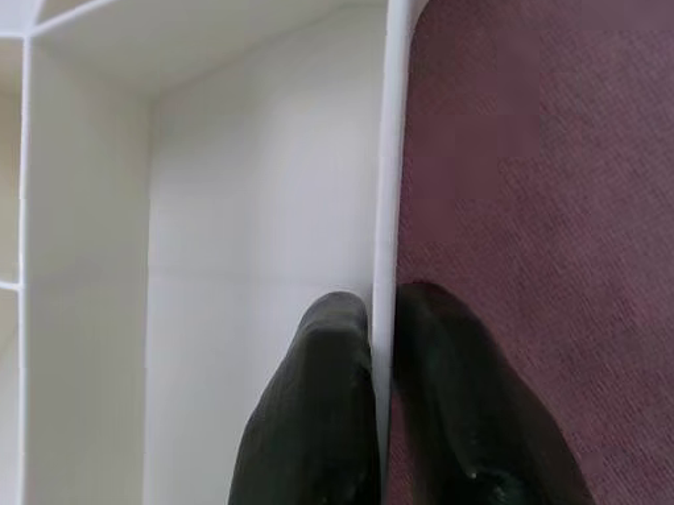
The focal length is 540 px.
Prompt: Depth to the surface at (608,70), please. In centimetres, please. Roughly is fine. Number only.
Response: 11

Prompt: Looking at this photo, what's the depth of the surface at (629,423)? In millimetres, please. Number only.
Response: 109

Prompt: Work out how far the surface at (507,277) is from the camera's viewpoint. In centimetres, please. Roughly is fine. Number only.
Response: 11

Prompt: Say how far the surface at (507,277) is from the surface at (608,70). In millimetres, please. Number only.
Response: 46

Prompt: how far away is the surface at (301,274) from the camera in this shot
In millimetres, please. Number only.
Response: 134

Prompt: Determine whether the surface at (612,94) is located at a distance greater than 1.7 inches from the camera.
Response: yes

